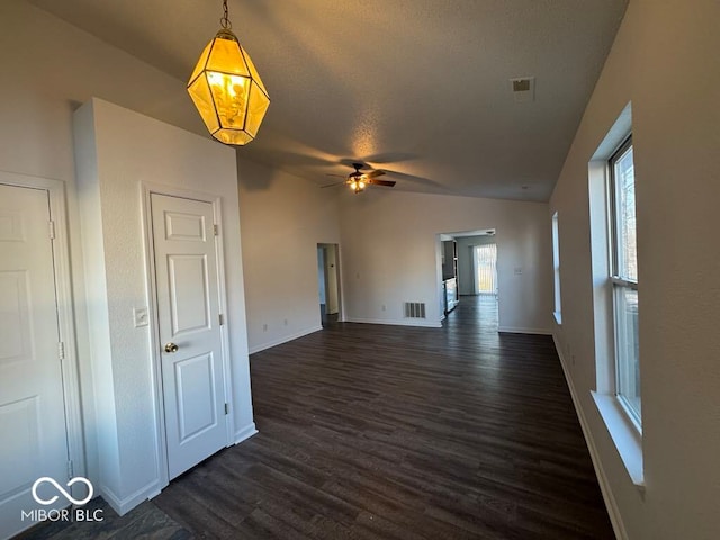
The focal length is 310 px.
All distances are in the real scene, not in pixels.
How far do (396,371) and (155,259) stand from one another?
3152mm

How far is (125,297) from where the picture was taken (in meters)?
2.04

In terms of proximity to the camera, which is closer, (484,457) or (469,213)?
(484,457)

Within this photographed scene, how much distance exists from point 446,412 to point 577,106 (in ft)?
8.98

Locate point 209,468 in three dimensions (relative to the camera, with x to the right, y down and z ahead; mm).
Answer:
(-1151, 1522, 2361)

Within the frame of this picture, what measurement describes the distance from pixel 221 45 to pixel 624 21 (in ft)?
5.41

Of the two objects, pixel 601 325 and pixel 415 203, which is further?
pixel 415 203

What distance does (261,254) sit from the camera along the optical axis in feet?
18.6

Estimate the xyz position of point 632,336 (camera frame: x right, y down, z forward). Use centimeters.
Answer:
(152, 37, 172)

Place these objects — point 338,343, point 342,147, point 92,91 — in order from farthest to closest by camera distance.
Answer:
point 338,343, point 342,147, point 92,91

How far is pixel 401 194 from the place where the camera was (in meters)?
7.06

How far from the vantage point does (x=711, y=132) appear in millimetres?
731

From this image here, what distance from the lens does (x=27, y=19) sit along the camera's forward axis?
2057 mm

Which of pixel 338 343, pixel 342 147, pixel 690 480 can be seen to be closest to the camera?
pixel 690 480

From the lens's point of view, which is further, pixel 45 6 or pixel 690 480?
pixel 45 6

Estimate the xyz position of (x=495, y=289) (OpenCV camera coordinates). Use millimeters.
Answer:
(5172, 751, 11750)

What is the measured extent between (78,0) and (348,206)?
5.85 metres

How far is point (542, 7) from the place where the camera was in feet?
4.04

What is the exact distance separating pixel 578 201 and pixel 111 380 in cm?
360

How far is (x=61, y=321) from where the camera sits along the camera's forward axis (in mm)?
2035

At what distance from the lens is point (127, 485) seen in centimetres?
199

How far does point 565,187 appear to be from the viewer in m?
3.19

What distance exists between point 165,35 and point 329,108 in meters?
1.31
